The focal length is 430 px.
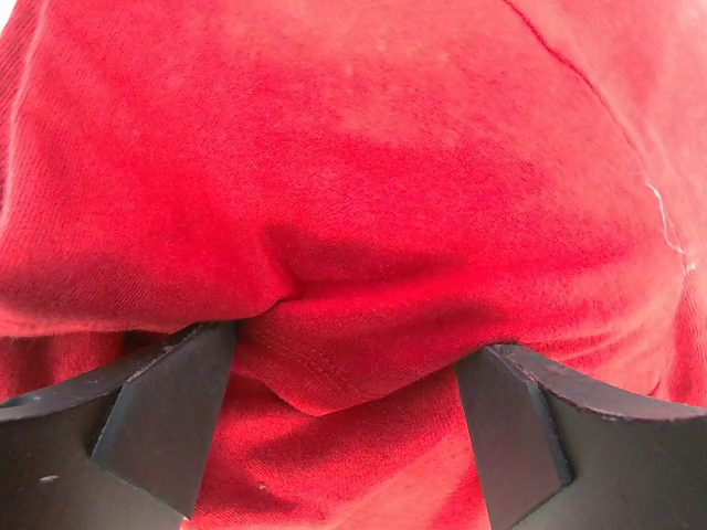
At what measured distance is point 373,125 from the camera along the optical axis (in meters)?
0.113

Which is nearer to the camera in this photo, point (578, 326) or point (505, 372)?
point (505, 372)

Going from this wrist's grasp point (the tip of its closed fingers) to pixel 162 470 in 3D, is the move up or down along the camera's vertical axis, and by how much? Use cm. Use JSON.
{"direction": "down", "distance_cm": 3.0}

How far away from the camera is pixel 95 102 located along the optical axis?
0.106 meters

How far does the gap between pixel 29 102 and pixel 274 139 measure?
5.8cm

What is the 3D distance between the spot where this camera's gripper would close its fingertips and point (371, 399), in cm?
3.1

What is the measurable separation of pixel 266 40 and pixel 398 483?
138mm

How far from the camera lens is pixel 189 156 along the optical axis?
4.40 inches

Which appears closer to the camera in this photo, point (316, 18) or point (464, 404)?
point (316, 18)

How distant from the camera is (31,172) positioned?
0.336ft

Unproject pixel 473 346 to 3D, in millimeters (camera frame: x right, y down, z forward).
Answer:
(33, 21, 122)

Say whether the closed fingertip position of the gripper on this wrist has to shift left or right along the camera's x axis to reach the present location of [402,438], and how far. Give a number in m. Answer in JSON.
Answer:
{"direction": "right", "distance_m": 0.020}

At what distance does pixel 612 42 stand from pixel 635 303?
0.075 metres

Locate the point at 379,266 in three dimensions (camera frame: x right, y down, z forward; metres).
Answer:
(0.006, -0.001, 0.117)

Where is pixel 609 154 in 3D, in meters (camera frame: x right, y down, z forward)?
(0.071, -0.033, 0.120)

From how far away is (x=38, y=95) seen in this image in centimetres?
10.3

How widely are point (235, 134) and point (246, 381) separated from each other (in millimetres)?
75

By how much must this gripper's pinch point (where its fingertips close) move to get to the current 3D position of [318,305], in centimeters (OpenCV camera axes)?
(-0.5, -0.7, -3.0)

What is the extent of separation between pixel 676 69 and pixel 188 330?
16.0cm

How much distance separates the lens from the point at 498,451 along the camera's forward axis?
10.2 centimetres

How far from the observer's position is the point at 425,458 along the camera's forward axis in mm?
138

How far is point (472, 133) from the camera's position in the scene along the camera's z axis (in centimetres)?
11.5

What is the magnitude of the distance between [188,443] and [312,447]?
4.0 centimetres

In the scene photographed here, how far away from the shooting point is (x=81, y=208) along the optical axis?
0.107 meters

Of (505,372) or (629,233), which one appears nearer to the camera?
(505,372)
